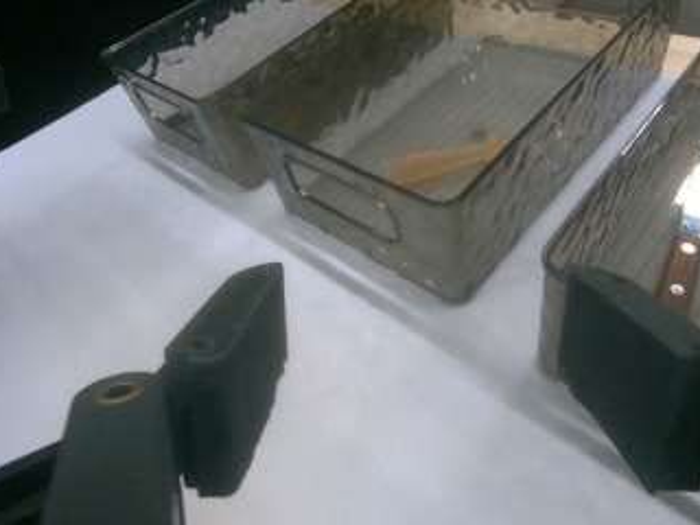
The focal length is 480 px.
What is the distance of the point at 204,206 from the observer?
1.166 ft

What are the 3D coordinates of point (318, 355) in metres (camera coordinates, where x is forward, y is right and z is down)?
(0.252, -0.016, 0.049)

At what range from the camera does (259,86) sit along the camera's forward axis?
31.9 centimetres

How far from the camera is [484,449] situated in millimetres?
202

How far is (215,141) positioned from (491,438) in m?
0.253

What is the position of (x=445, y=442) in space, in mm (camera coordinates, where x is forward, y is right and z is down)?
(208, 42, 80)

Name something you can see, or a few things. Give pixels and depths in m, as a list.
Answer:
- wooden spoon (442, 162): 0.301 m
- wood-handled knife (683, 263): 0.228 m

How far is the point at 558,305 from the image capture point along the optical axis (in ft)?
0.570

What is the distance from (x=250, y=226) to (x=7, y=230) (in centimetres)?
21.2

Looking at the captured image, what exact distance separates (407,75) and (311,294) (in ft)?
0.643

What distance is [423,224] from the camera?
210 mm

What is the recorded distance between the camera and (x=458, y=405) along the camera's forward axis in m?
0.216

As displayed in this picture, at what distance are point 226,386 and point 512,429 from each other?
0.172 metres

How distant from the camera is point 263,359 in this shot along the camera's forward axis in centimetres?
8.4

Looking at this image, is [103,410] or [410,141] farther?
[410,141]

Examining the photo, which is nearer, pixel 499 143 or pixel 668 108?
pixel 668 108

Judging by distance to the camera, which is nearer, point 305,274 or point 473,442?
point 473,442

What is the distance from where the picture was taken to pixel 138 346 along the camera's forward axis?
28.5 cm
